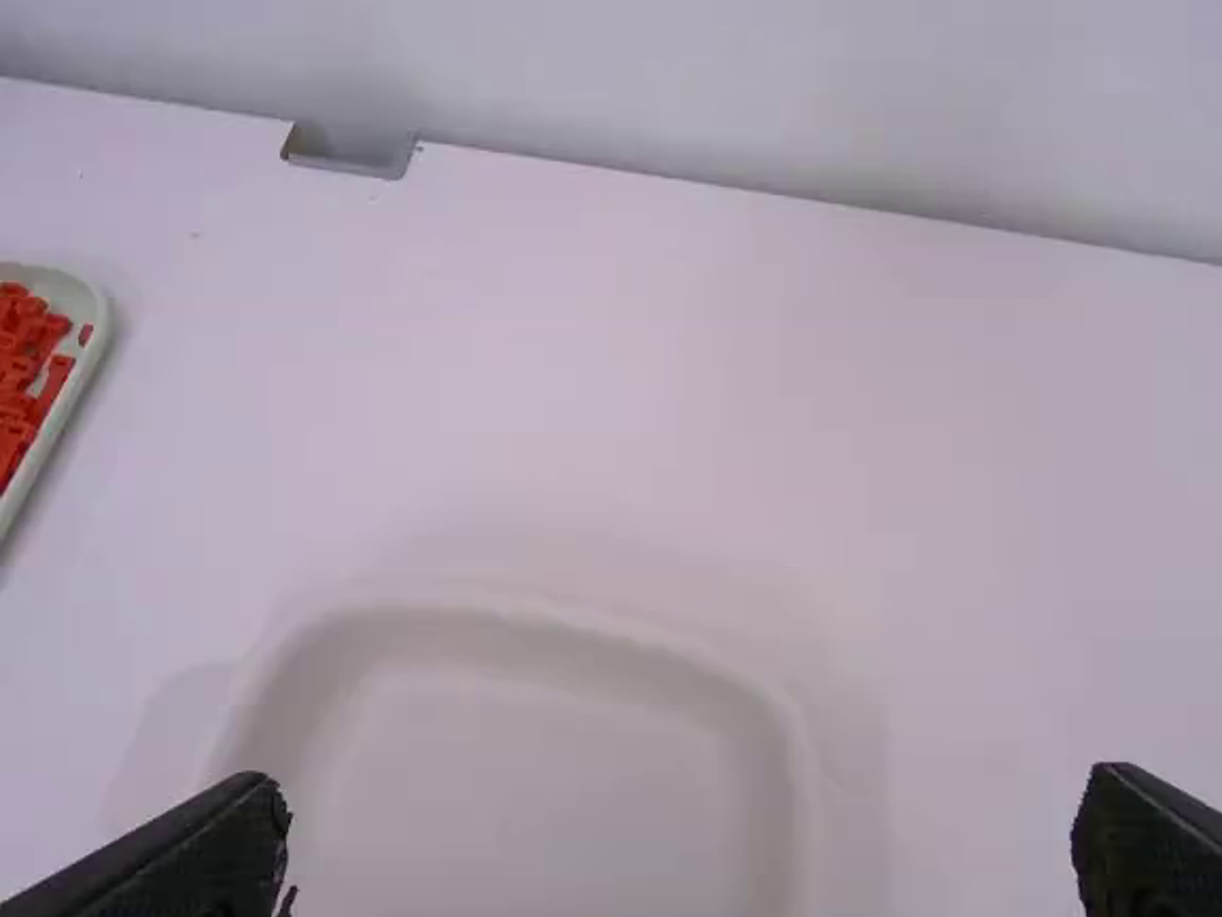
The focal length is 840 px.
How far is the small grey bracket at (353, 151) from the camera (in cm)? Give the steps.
Real size ≈ 6.8 cm
Opposite edges: (286, 143), (410, 158)
Size in pixels = sqrt((410 - 286)^2 + (158 - 143)^2) = 125 px
Distance from the camera = focal length * real size / size in pixels = 840 * 6.8 / 125 = 45.7 cm
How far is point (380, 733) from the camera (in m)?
0.299
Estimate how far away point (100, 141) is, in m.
0.419
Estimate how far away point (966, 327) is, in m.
0.420
